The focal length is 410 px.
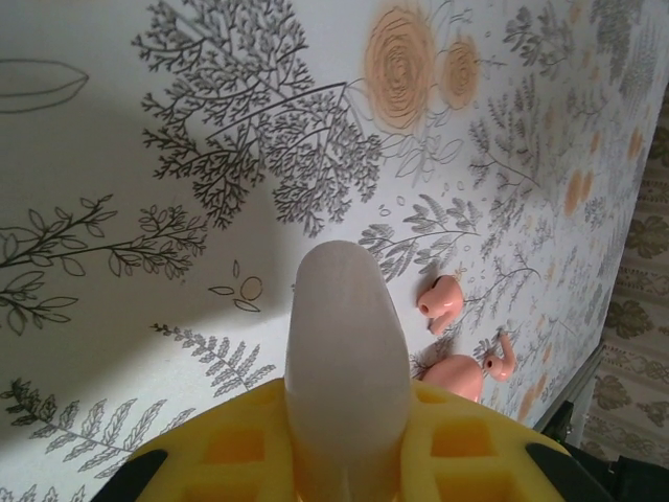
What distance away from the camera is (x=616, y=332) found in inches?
26.89

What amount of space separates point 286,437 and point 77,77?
75mm

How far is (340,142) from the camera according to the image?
0.422ft

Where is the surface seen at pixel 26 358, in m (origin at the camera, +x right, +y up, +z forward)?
(-0.062, -0.021, 0.080)

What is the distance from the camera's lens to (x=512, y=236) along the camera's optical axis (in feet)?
0.844

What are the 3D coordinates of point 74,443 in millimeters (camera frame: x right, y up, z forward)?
(-59, -43, 90)

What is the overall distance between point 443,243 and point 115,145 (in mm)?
147

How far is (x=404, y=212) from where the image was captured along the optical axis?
0.163m

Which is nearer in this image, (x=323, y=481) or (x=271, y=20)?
(x=323, y=481)

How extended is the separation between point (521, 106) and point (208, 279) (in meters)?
0.198

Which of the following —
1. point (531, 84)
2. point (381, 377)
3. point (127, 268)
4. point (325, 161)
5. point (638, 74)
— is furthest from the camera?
point (638, 74)

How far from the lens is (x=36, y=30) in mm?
70

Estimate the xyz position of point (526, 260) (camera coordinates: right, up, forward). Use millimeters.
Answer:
(134, -7, 289)

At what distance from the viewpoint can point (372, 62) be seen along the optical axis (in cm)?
13.1

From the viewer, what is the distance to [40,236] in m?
0.077

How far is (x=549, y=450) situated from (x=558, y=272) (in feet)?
1.137

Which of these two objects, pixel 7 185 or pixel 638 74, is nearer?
pixel 7 185

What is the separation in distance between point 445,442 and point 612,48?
379 millimetres

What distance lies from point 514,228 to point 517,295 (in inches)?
2.44

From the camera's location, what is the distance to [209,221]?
0.102 metres

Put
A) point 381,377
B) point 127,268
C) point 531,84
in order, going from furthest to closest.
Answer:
point 531,84, point 127,268, point 381,377

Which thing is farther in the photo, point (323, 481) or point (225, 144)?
point (225, 144)

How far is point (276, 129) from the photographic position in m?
0.110
